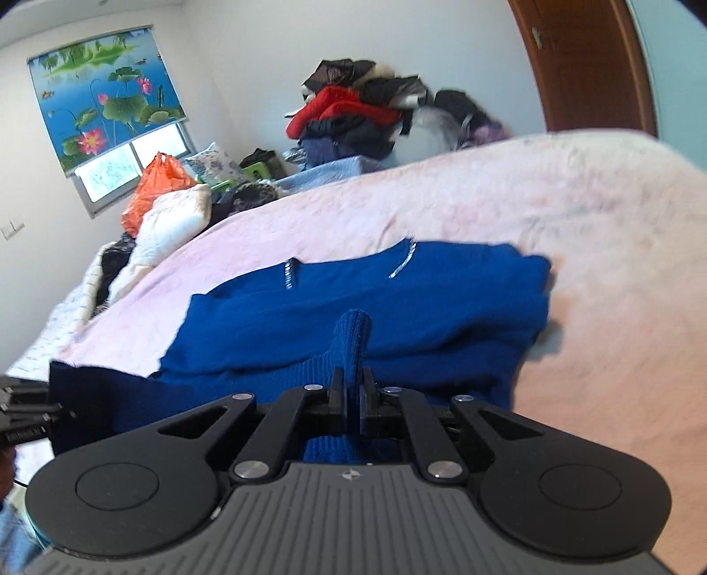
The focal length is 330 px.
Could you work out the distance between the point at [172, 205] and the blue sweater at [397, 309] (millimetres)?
Approximately 1011mm
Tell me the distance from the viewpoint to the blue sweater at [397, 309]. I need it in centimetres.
Approximately 27.3cm
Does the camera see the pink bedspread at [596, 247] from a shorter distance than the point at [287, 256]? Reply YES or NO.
YES
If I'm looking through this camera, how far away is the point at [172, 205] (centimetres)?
Approximately 97.8cm
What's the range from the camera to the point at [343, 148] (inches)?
Approximately 67.7in
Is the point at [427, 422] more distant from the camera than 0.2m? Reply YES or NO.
NO
